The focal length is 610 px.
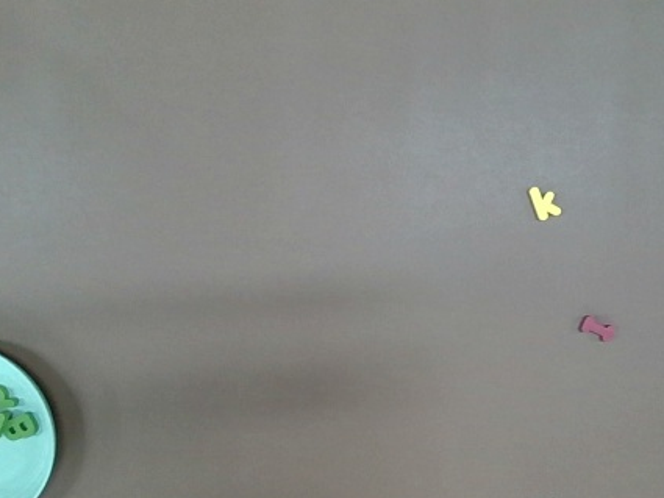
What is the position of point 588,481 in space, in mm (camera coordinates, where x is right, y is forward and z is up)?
(265, 587, -241)

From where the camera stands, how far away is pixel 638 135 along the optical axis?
0.563 meters

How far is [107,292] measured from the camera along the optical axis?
629 millimetres

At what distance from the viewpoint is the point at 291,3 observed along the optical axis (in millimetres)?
592

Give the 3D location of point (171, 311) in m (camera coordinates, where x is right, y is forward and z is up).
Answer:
(-0.160, 0.623, -0.064)

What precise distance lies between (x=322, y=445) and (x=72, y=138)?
0.393 metres

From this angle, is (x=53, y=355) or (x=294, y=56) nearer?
(x=294, y=56)

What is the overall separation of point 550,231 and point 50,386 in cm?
53.1

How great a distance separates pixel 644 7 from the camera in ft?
1.827

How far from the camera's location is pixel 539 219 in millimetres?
578

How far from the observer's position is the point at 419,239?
0.592 m

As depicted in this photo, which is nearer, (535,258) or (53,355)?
(535,258)

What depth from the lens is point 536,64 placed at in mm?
571

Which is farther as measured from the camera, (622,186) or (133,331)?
(133,331)

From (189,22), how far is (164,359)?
1.084 feet

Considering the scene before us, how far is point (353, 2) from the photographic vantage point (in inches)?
23.07

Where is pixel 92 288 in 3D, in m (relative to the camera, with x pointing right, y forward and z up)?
(-0.238, 0.630, -0.040)

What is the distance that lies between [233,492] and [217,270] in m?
0.233

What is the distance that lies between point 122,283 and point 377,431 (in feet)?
0.975

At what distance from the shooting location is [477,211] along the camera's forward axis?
0.585m

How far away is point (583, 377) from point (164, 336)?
0.426m
